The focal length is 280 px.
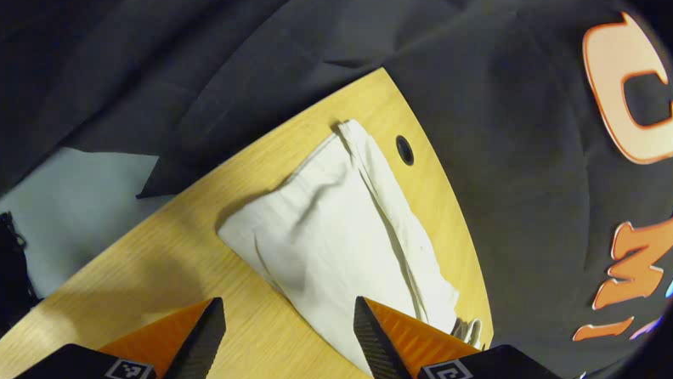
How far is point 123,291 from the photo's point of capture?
0.112 m

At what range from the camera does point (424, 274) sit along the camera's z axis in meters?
0.371

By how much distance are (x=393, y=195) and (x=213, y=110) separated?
384 millimetres

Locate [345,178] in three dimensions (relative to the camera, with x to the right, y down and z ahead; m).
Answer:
(0.010, -0.014, 0.285)

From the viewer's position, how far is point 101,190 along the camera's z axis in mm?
586

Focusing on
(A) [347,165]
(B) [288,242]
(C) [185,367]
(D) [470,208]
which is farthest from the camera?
(D) [470,208]

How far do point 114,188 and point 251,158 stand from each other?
725 mm

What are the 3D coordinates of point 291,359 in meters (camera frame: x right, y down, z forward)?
(-0.030, 0.158, 0.181)

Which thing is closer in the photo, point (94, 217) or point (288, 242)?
point (288, 242)

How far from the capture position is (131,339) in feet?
0.234

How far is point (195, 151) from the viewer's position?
1.885ft

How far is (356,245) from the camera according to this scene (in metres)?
0.270

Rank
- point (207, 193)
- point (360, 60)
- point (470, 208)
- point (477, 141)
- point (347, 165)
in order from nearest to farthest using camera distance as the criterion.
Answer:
point (207, 193) → point (347, 165) → point (360, 60) → point (477, 141) → point (470, 208)

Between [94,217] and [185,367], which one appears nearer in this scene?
[185,367]

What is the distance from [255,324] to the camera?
17.0cm

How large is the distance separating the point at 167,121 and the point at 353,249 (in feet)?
1.879

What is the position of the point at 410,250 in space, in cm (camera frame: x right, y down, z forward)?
(10.2, 9.2, 35.2)

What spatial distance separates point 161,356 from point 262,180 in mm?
166

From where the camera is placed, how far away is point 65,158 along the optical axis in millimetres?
504

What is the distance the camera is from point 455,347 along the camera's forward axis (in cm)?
8.6

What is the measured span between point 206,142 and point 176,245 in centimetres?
47.1

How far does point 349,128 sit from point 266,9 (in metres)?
0.259

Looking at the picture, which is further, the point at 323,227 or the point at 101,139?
the point at 101,139
